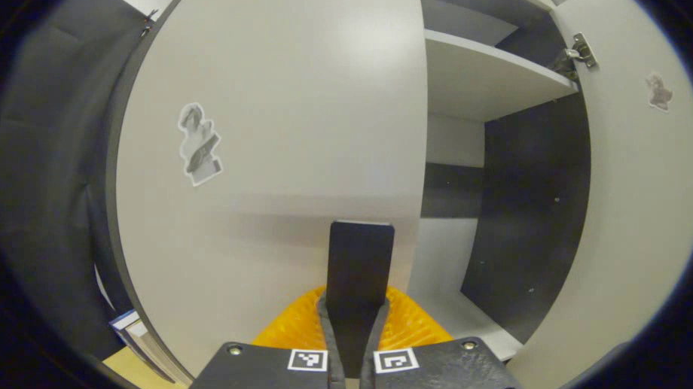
Prompt: What's the depth to the shelf at 485,74? In centimeters, please.
Response: 24.5

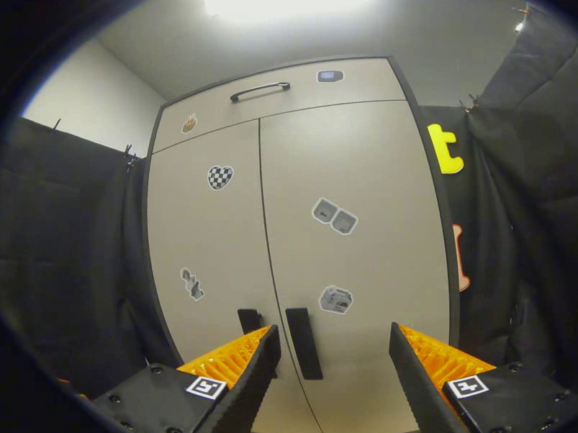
Prompt: What's the depth to the horizontal top handle at 260,90? In centimeters, please.
Response: 39.6

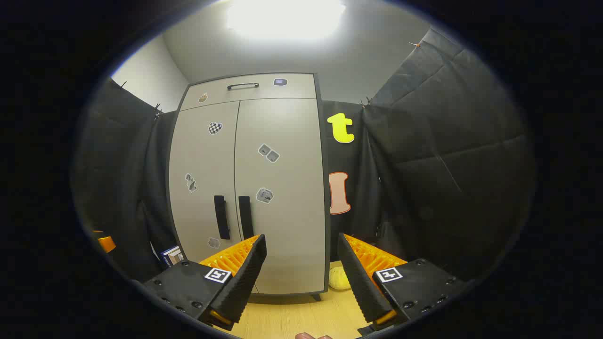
Prompt: What's the depth to the grey double-door shoe cabinet at 277,189? In centimeters, please.
Response: 41.6

